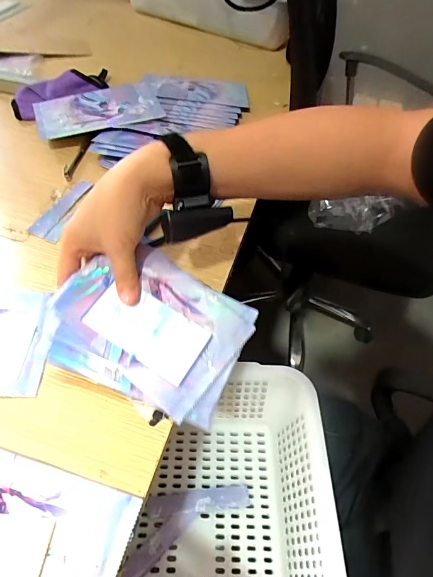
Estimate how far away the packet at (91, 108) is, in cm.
61.7
